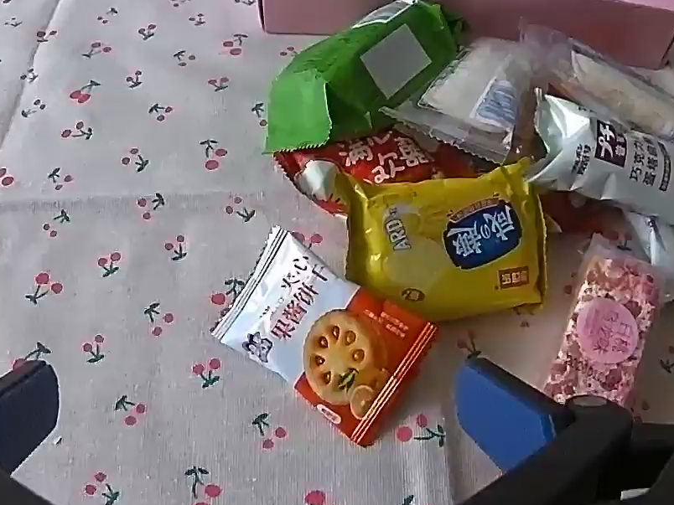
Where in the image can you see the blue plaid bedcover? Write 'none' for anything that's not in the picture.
none
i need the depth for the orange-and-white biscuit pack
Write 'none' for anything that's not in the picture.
0.216 m.
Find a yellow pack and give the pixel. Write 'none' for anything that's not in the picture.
(455, 246)
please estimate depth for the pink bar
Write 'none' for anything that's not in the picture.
The depth is 0.205 m.
